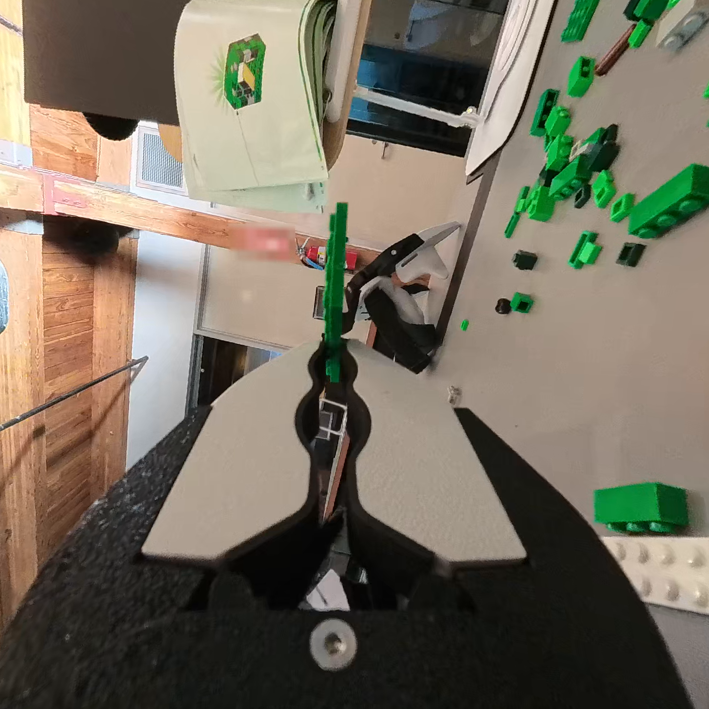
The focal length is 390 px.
Seen from the camera, the spot at column 108, row 266 lies at a depth of 378 cm.
The spot at column 66, row 446 is at a depth of 385 cm.
Looking through the camera, the spot at column 75, row 364 is about 378 cm away.
A string stretched from the spot at column 2, row 202 to the spot at column 392, row 238 would measure 287 cm.
The range from the camera to the spot at column 192, row 145 is 44 cm.
In this image, the depth of the spot at column 2, row 202 is roughly 211 cm.
The scene depth at the spot at column 240, row 346 is 413 cm.
From the look of it, the spot at column 392, row 238 is 378 cm from the camera.
